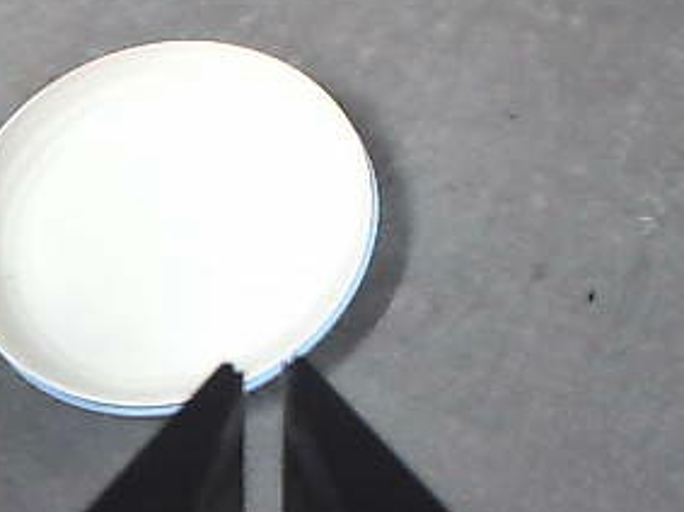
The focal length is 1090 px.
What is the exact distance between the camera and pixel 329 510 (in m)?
0.091

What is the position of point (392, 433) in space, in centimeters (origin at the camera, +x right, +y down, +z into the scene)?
(2.1, 7.4, 47.4)

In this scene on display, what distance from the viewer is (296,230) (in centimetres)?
52.3

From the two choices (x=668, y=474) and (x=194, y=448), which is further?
(x=668, y=474)

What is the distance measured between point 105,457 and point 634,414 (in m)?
0.225

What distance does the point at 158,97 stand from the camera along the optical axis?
57.8 cm

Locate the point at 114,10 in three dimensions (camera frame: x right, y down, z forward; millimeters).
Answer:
(-136, -147, 636)

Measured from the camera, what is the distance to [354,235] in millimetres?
514

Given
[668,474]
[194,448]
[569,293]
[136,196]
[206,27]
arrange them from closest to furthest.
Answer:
[194,448] → [668,474] → [569,293] → [136,196] → [206,27]

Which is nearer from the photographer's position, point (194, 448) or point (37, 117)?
point (194, 448)

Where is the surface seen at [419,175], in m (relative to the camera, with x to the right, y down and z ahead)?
(0.038, -0.040, 0.543)

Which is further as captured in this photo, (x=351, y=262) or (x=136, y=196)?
(x=136, y=196)

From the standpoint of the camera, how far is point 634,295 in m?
0.494

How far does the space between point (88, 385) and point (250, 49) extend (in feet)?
0.723

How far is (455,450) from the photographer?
467 millimetres

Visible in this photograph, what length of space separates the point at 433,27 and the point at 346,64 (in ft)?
0.172

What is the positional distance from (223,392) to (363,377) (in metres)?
0.380

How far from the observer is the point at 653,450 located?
45.7 cm

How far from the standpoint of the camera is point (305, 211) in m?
0.528

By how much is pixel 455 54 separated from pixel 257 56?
0.107 metres

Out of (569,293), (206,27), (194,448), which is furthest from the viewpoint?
(206,27)

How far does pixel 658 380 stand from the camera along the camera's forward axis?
472mm
